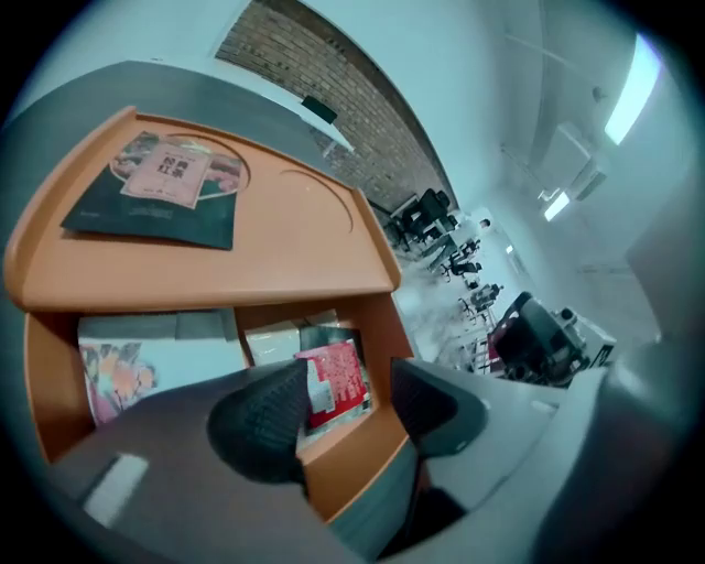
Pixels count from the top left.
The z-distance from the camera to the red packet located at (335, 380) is 5.0 inches.
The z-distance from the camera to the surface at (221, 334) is 3.5 inches.
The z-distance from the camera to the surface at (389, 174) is 87.1 inches.
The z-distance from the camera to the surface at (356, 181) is 84.4 inches.
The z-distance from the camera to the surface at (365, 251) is 6.0 inches.
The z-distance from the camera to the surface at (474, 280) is 166.0 inches.
